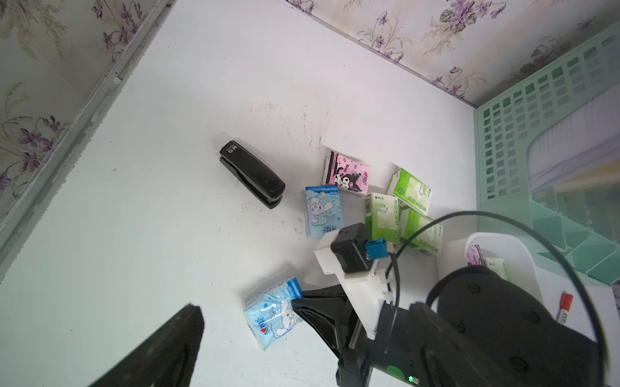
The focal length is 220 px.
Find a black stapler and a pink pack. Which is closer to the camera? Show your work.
Black stapler: at (263, 183), depth ~ 29.2 cm
Pink pack: at (345, 171), depth ~ 35.4 cm
Comparison: 29.2 < 35.4
Closer to the camera: black stapler
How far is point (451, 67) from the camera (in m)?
0.531
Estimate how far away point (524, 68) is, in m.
0.498
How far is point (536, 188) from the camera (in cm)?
38.3
